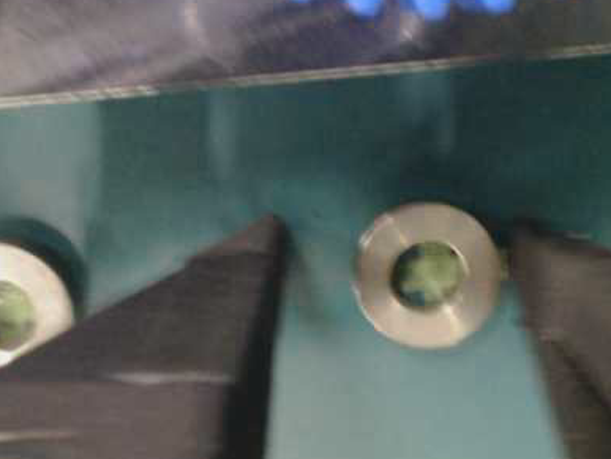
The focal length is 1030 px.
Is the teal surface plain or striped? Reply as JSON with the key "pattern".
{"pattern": "plain"}
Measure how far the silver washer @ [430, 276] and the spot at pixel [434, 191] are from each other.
1.4 centimeters
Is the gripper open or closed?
It's open.
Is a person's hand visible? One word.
No
